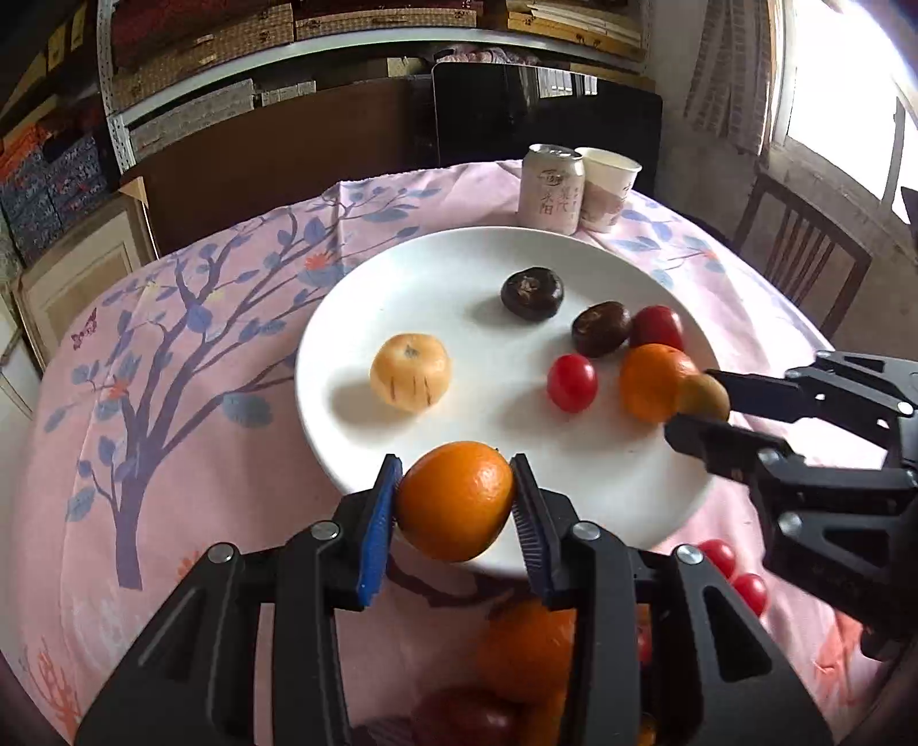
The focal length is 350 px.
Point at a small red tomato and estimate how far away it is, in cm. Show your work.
Position in the image: (572, 376)
Edge pixels: (572, 354), (572, 412)
Size in the image = 412 - 354 = 58 px
Physical size ≈ 3.1 cm
Depth = focal length × physical size / size in the image = 350 × 3.1 / 58 = 18.7 cm
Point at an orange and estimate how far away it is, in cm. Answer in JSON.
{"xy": [454, 501], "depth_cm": 9.2}
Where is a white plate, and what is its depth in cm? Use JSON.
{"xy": [438, 283], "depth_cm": 25.8}
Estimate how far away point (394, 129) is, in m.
0.824
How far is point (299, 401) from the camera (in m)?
0.158
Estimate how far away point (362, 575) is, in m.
0.067
